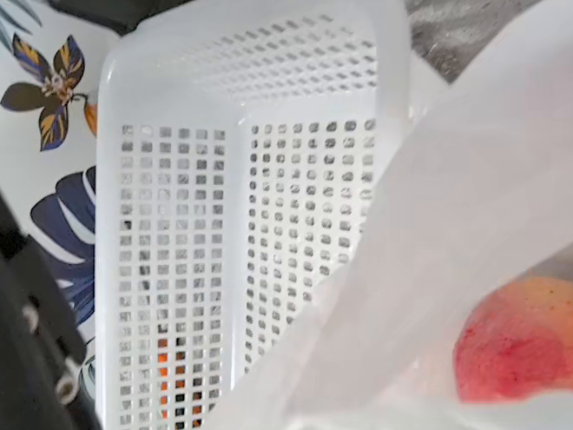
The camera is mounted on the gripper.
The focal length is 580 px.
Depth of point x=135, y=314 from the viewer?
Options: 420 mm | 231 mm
420 mm
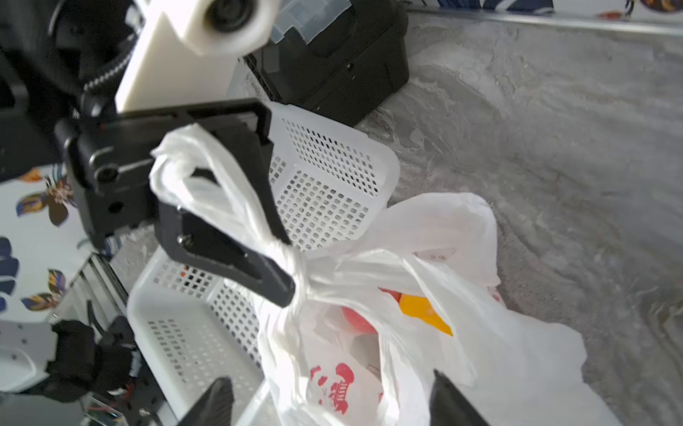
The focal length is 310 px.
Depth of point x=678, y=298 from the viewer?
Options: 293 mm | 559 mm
293 mm
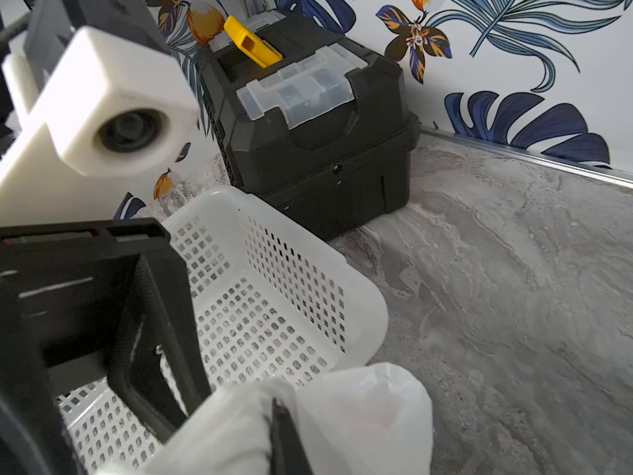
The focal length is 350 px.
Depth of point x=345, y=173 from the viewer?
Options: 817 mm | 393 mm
393 mm
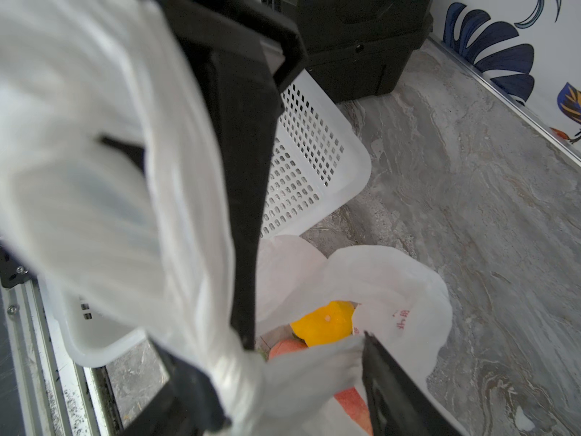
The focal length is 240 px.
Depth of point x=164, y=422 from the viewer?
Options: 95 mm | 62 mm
62 mm
